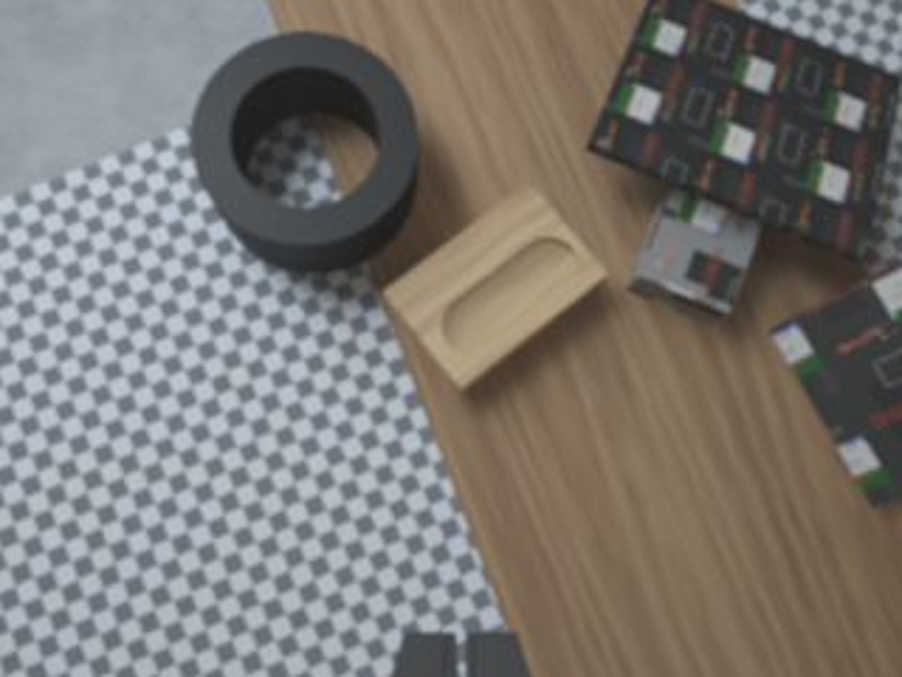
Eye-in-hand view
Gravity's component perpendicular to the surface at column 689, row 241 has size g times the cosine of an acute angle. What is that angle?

About 0°

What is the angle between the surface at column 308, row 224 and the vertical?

About 90°

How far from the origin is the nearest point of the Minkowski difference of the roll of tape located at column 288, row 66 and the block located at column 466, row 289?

About 25 mm

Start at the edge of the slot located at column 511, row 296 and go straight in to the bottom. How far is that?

About 6 mm

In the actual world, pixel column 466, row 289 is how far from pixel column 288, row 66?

About 146 mm

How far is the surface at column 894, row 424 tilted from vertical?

About 48°

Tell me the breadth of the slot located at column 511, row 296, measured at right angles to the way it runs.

About 33 mm

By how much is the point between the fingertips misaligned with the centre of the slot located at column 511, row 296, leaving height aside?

About 146 mm

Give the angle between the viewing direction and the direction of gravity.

About 14°

